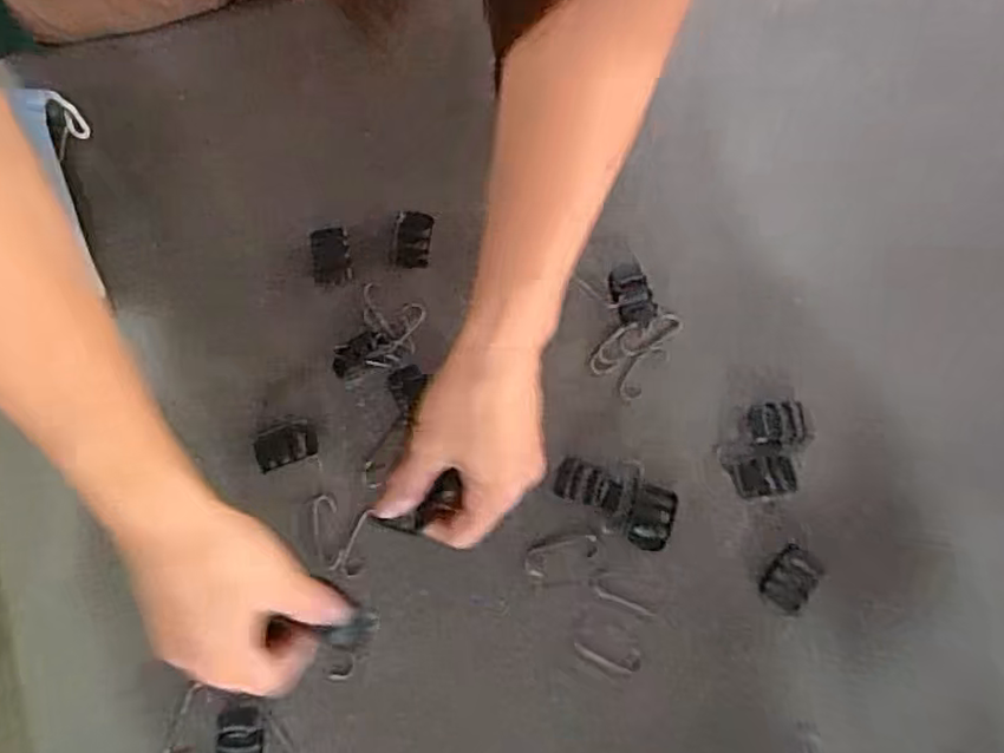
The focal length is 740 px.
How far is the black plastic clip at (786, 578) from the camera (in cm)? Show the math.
Opposite edges: (809, 552), (771, 605)
Real span ≈ 3.8 cm
Span in the image = √((809 - 771)² + (605 - 552)²) = 65 px
Distance from the camera = focal length · real span / span in the image = 740 · 3.8 / 65 = 43.3 cm
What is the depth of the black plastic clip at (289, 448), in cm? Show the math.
Opposite edges: (253, 455), (317, 435)
Real span ≈ 4.1 cm
Span in the image = √((317 - 253)² + (455 - 435)²) = 67 px
Distance from the camera = focal length · real span / span in the image = 740 · 4.1 / 67 = 45.3 cm
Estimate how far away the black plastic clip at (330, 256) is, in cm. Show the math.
Opposite edges: (330, 226), (330, 285)
Real span ≈ 3.9 cm
Span in the image = 285 - 226 = 59 px
Distance from the camera = focal length · real span / span in the image = 740 · 3.9 / 59 = 48.9 cm
